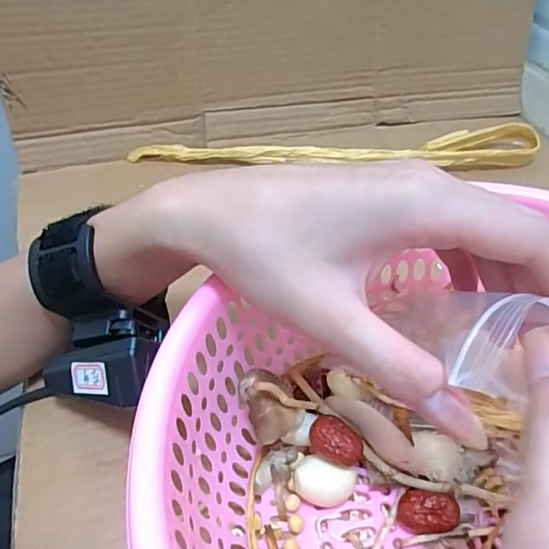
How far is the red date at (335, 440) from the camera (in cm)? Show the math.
Opposite edges: (309, 440), (362, 441)
True size ≈ 2.4 cm
Size in pixels = √((362 - 309)² + (441 - 440)²) = 53 px
Focal length ≈ 510 px
Distance from the camera = focal length · true size / size in pixels = 510 · 2.4 / 53 = 23.1 cm
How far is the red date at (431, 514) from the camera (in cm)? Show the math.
Opposite edges: (396, 512), (460, 512)
True size ≈ 2.8 cm
Size in pixels = 460 - 396 = 64 px
Distance from the camera = focal length · true size / size in pixels = 510 · 2.8 / 64 = 22.3 cm
